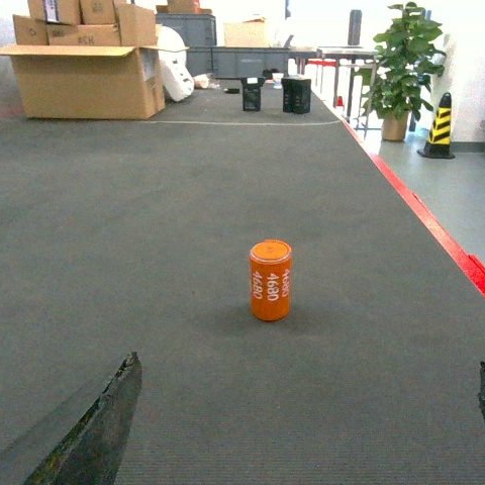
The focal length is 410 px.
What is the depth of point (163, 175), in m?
0.939
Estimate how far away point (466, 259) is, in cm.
59.0
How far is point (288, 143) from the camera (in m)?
1.214
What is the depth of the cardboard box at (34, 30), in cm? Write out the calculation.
Actual size ~ 11.6 cm
Opposite edges: (14, 30), (46, 30)
Size in the image = 46 - 14 = 32 px
Depth = focal length * actual size / size in the image = 410 * 11.6 / 32 = 148.6 cm
